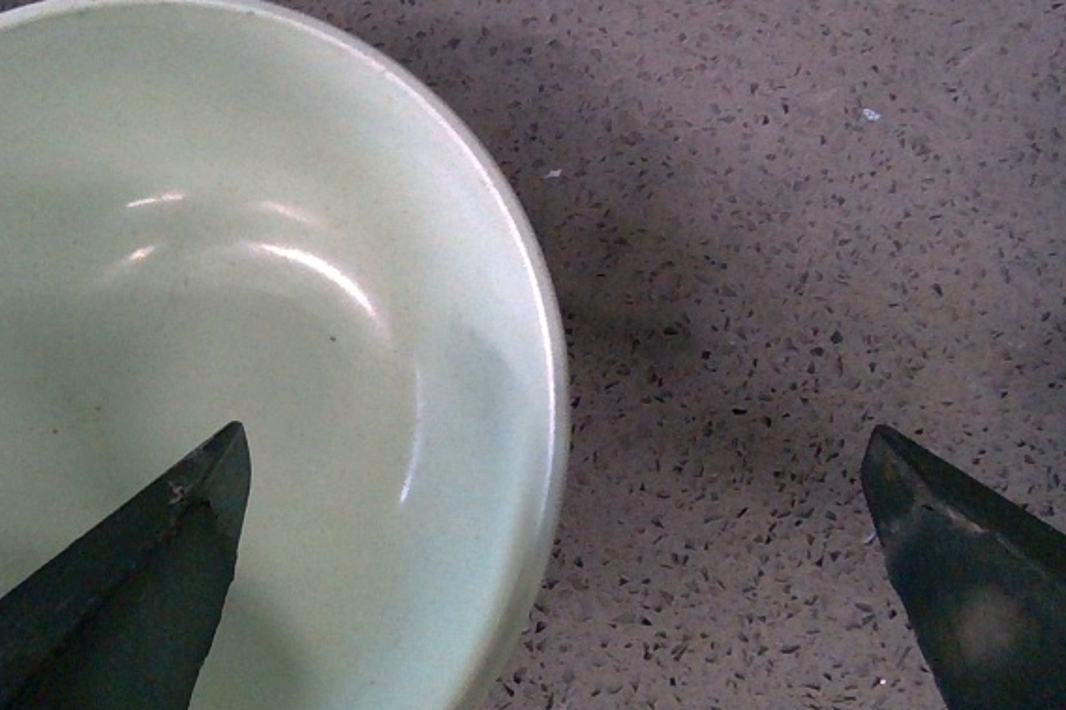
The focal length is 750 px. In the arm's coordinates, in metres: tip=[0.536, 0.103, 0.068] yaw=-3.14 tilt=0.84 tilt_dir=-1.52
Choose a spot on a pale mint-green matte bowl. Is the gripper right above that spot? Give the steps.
Pale mint-green matte bowl: at (173, 215)
Spot straight below the gripper: (535, 445)
Offset right in the picture ≈ -0.074 m
Offset up in the picture ≈ 0.050 m
Picture right, in the arm's axes = (cos(yaw), sin(yaw)) = (cos(-3.14), sin(-3.14)) = (-1.000, -0.002)
Picture up, in the arm's axes = (-sin(yaw), cos(yaw)) = (0.002, -1.000)
Move = offset right × picture right + offset up × picture up = -0.074 × (-1.000, -0.002) + 0.050 × (0.002, -1.000) = (0.074, -0.050) m
Goal = tip + move = (0.536, 0.103) + (0.074, -0.050) = (0.610, 0.053) m
Distance to move = √(0.074² + (-0.050)²) = 0.089 m
Lined up (within 0.02 m)? 0.089 ≥ 0.02, so no
